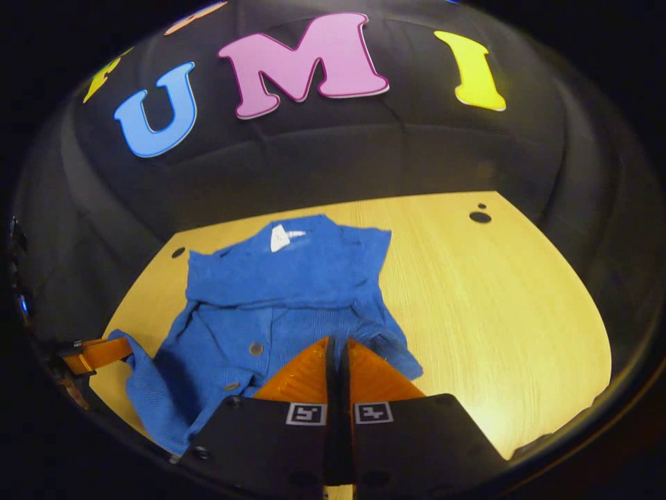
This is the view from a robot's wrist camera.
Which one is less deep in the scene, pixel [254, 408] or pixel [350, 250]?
That's pixel [254, 408].
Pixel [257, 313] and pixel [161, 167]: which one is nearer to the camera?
Pixel [257, 313] is in front.
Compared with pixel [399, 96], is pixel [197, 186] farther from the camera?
Yes
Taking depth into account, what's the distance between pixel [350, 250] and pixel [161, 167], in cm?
Close to 63.5 cm.
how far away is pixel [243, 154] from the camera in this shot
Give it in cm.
Roughly 50.5 cm from the viewpoint.
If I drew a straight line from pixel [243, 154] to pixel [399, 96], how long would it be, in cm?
~42.0 cm
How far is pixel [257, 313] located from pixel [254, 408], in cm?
Just about 31.0 cm.
